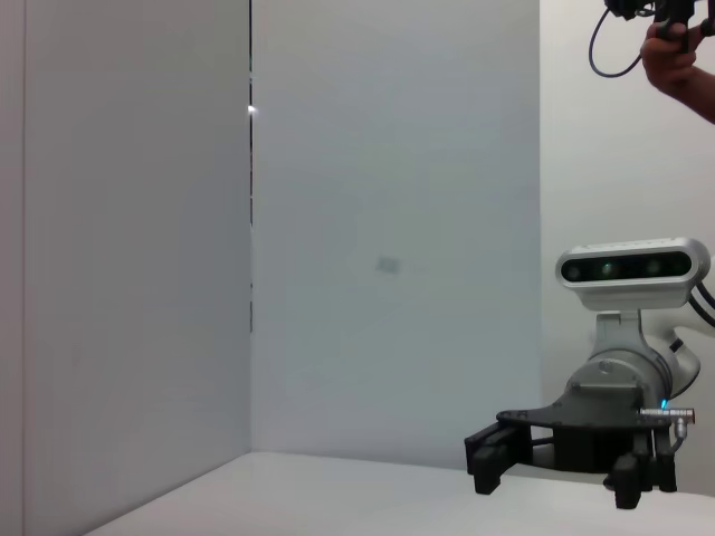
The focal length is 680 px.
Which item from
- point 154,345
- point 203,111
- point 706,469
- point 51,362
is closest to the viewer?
point 51,362

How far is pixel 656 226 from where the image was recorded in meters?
1.39

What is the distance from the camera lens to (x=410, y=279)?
91.9 cm

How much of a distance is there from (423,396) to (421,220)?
0.24m

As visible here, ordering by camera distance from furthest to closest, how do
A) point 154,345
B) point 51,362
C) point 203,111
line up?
point 203,111, point 154,345, point 51,362

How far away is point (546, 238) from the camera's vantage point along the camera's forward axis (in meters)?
1.45

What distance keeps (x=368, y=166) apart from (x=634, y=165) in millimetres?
740

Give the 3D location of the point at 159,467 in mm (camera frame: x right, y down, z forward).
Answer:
(-214, 221, 770)

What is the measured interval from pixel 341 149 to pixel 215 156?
17.6cm

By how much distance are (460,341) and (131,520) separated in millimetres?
452

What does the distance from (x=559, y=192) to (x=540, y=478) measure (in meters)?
0.78

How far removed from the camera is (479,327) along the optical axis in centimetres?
89.9

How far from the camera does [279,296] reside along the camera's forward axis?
3.134 feet

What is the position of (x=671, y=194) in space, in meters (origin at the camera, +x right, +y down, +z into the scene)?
(0.652, -0.155, 1.392)

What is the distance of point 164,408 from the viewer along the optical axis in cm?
78.0

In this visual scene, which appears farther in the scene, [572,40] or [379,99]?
[572,40]

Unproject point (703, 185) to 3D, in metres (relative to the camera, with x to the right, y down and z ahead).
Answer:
(0.713, -0.173, 1.388)

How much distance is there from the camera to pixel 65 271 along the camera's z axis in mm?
637

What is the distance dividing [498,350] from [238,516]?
0.39 m

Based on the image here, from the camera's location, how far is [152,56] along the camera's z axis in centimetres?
75.7

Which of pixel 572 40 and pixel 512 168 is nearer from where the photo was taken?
pixel 512 168

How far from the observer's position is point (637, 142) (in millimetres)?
1418

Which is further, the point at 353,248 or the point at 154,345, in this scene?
the point at 353,248
